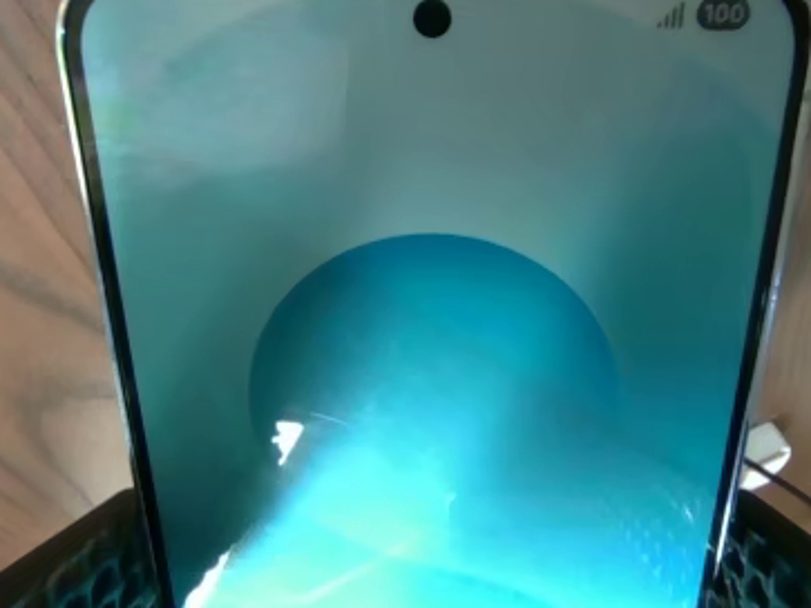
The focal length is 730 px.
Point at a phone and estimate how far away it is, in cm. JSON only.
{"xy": [434, 157], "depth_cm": 7.1}
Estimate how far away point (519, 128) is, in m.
0.070
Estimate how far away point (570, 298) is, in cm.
7.6
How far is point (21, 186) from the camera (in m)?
0.202
